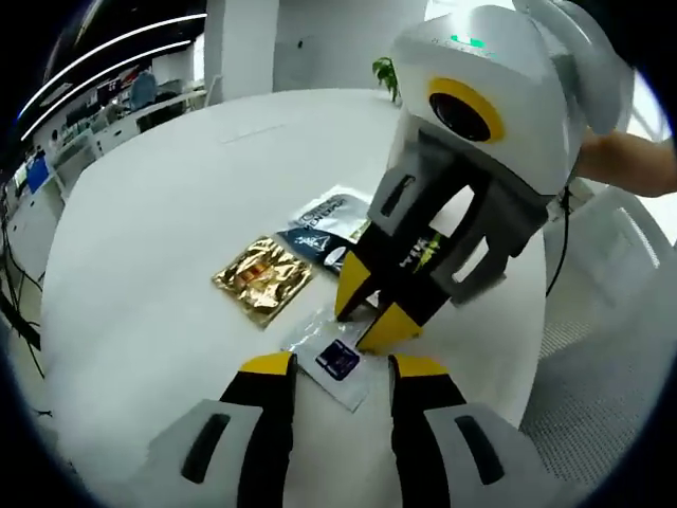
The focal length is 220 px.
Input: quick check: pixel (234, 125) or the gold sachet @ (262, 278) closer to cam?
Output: the gold sachet @ (262, 278)
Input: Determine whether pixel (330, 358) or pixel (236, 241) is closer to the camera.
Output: pixel (330, 358)
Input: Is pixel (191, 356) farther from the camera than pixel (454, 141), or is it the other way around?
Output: pixel (191, 356)
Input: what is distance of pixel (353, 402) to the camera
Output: 11.5 cm
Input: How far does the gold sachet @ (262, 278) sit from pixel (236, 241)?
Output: 5.3 cm
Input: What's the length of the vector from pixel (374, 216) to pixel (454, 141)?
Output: 6.0 cm
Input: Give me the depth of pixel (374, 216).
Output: 12.4 cm
